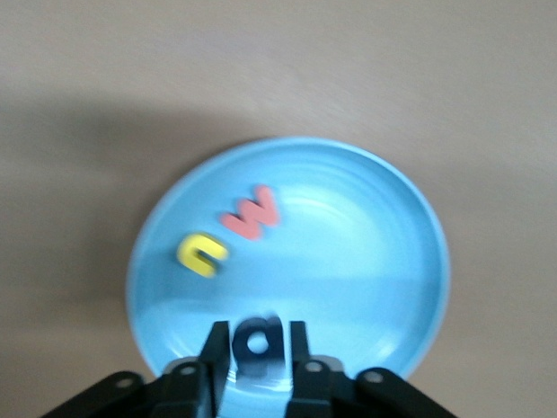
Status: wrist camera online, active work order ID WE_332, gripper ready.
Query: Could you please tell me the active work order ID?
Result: WE_332
Query: depth of the spot at pixel 102,32
Result: Approx. 18.7 centimetres
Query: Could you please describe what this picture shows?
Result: A black gripper holds a dark letter-shaped piece over a round blue plate on a beige surface, with a red and a yellow letter-shaped piece lying on the plate.
Query: Calculate the distance from the plate at 352,255 to the spot at pixel 490,162.
Result: Approx. 11.4 centimetres
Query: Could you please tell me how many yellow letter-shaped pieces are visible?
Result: There is one yellow letter-shaped piece.
Query: Depth ordering question: the spot at pixel 94,133 in front of the plate at 352,255 relative to the camera? Reply YES or NO.
Result: YES
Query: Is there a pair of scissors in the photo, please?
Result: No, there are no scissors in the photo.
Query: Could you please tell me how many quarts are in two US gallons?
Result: There are eight quarts in two US gallons.
